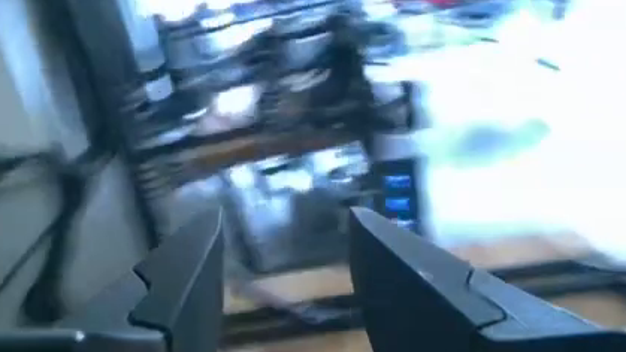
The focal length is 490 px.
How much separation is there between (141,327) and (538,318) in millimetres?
50

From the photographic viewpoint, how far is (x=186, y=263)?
0.075 meters

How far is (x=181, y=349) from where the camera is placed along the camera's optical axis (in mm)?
61

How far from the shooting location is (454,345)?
0.226 feet

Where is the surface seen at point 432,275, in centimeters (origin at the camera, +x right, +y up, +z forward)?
(1.8, -1.5, 7.8)

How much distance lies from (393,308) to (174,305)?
0.040 meters

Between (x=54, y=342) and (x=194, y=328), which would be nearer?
(x=54, y=342)

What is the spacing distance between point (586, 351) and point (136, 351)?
4.1cm

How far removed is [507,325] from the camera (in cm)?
6.4

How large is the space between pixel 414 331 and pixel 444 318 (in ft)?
0.035

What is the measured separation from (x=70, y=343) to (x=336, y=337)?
26.43 inches

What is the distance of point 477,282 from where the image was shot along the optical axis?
0.076 metres

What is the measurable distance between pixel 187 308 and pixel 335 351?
24.69 inches

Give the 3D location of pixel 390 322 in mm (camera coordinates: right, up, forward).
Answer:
(13, -26, 89)

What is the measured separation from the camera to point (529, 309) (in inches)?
2.74

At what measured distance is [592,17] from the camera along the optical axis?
11.715 ft

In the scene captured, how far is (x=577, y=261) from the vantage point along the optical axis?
2.548 ft

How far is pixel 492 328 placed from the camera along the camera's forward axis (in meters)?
0.064

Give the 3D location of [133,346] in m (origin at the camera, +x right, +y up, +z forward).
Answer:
(-0.016, -0.015, 0.043)
